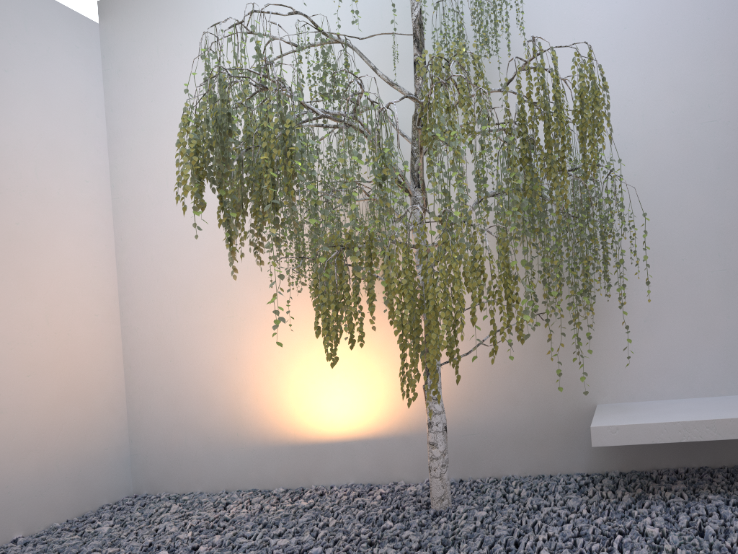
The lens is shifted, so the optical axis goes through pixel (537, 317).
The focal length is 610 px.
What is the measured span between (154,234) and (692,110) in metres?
3.59

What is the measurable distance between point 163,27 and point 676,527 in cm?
450

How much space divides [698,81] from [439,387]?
2295mm

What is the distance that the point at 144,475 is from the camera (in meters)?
4.13

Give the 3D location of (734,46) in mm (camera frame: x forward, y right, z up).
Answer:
(3537, 1109, 1583)

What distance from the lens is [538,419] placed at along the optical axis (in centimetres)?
374

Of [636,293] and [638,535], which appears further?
[636,293]

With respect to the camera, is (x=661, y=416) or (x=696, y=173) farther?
(x=696, y=173)

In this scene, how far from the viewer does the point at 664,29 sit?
11.8 ft

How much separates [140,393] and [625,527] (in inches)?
135

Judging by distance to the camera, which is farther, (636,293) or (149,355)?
(149,355)

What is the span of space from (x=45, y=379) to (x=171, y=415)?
738mm

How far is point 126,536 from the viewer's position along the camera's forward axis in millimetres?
3286

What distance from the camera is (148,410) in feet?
13.5

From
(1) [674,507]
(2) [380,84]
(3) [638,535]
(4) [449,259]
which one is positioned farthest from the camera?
(2) [380,84]

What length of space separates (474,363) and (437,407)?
602mm

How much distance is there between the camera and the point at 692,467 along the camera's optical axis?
361cm

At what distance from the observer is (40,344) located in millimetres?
3570

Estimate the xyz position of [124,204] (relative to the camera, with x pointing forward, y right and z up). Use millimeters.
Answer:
(4123, -2841, 772)

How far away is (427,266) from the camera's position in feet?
7.44

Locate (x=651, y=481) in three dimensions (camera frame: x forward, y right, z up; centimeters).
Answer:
(345, 65, -93)

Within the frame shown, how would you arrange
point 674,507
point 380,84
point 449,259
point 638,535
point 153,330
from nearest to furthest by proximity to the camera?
point 449,259
point 638,535
point 674,507
point 380,84
point 153,330

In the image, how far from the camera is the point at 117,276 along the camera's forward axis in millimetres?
4138
